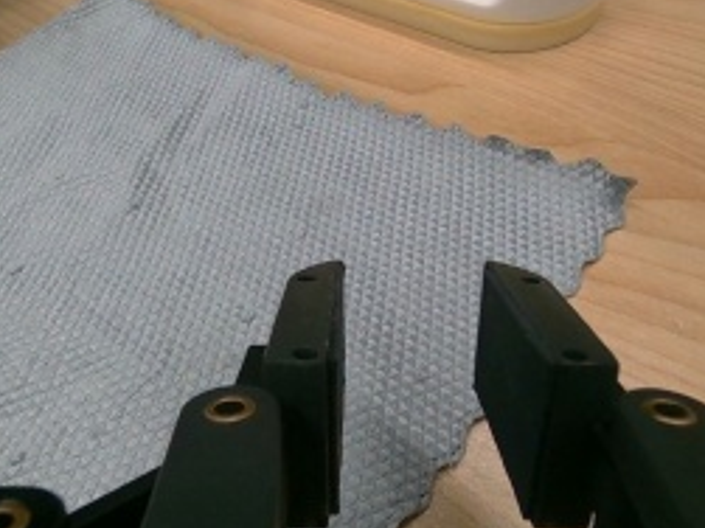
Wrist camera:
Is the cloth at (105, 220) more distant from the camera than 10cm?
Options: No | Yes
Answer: Yes
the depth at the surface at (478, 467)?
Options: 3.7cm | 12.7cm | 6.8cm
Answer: 12.7cm
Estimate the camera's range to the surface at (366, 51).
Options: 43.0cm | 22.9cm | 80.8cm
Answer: 22.9cm
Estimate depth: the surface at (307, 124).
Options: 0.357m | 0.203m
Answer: 0.203m
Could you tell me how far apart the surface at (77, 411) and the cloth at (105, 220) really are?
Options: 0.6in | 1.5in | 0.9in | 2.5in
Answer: 2.5in
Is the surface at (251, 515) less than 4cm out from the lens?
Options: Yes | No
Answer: No
